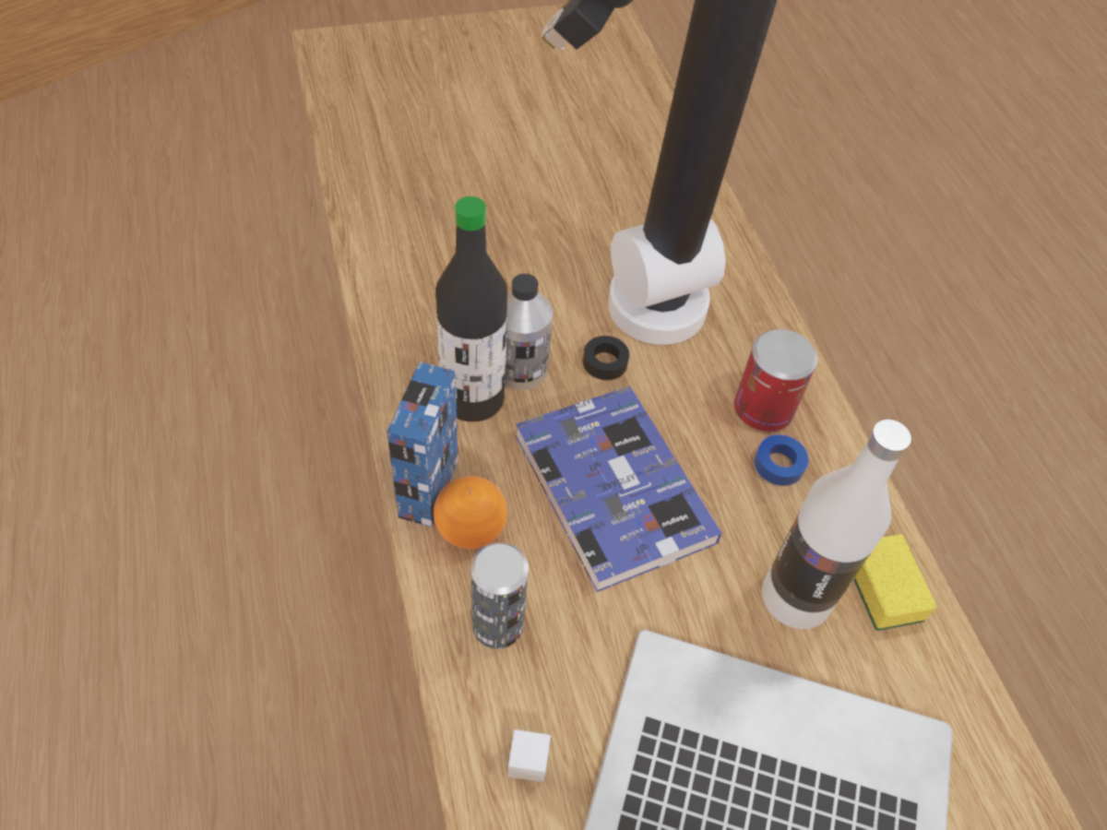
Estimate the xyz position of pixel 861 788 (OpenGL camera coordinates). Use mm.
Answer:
(289, -351, -917)

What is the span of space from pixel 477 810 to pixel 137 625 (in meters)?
1.07

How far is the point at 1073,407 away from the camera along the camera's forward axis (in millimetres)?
2153

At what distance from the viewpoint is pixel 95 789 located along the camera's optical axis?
5.136ft

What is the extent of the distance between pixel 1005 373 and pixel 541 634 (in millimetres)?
1610

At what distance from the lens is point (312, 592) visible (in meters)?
1.79

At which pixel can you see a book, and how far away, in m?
(616, 487), 1.085 m

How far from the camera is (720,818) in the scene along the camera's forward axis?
35.20 inches

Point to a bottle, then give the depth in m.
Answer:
(472, 317), 1.007 m

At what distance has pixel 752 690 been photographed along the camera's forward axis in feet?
3.18

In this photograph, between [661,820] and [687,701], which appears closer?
[661,820]

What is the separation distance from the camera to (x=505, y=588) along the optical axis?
885 mm

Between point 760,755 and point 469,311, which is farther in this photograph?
point 469,311

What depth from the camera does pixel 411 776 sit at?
1606 millimetres

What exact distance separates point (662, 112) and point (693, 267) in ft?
1.53

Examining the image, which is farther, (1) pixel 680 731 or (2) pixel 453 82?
(2) pixel 453 82

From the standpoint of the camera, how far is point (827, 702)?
3.169 ft

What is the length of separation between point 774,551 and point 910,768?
255 millimetres

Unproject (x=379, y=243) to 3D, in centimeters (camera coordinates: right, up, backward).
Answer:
(-23.5, 23.3, -132.1)
